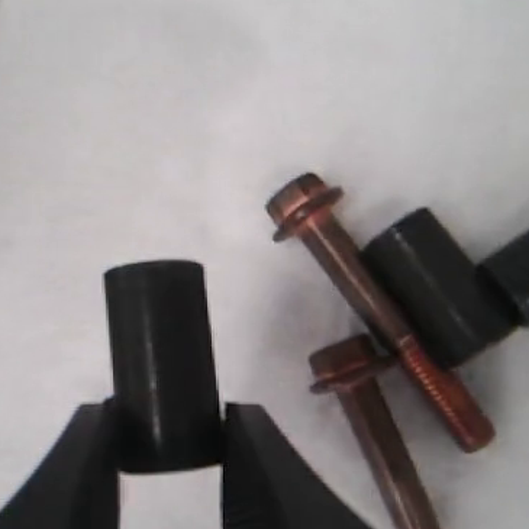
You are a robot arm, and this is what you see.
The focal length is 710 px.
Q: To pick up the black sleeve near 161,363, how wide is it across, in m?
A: 0.017m
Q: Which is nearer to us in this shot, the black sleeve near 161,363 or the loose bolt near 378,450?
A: The black sleeve
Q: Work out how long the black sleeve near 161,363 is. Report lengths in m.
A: 0.034m
